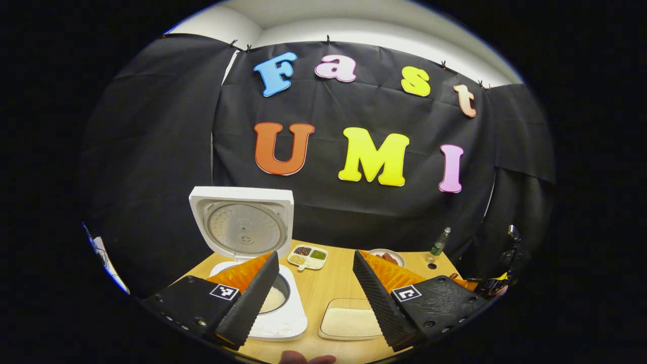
[INFO] point (416, 103) observed depth: 64 centimeters
[INFO] 3D distance between point (253, 123) and point (384, 100): 67 centimeters
[INFO] measured distance point (434, 106) to point (375, 223): 80 centimeters
[INFO] point (328, 194) z-depth: 76 centimeters
[INFO] lens-to-point (226, 89) distance: 66 centimeters
[INFO] camera depth of point (434, 106): 63 centimeters
[INFO] 3D dist point (416, 103) to point (226, 89): 106 centimeters
[INFO] distance camera to point (384, 100): 66 centimeters
